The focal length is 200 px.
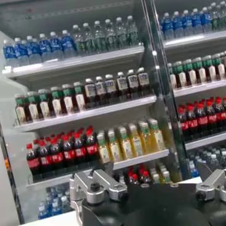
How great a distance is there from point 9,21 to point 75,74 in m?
0.51

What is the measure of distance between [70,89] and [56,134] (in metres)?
0.43

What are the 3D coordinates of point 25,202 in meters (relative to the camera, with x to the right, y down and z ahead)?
(-0.506, 0.525, 1.263)

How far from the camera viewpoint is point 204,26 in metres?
1.37

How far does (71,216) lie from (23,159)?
2.884 feet

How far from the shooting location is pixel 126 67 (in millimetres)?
1563

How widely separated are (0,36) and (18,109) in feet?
1.66

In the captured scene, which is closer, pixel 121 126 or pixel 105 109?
pixel 105 109

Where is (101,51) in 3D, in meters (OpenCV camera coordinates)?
(-0.069, -0.406, 1.369)

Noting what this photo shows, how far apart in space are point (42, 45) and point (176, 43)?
34.65 inches

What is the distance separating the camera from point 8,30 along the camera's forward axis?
1514 millimetres

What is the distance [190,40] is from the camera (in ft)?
4.51

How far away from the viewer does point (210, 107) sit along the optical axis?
4.334 feet

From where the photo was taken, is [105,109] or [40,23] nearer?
[105,109]

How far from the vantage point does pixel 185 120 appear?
1309 mm

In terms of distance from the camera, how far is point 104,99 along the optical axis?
134.3cm

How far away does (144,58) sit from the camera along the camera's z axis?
1.37 m

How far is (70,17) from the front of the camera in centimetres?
146.8

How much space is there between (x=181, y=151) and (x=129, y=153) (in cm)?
33.2

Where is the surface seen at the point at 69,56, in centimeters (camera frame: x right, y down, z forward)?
(-27.4, -36.0, 136.2)
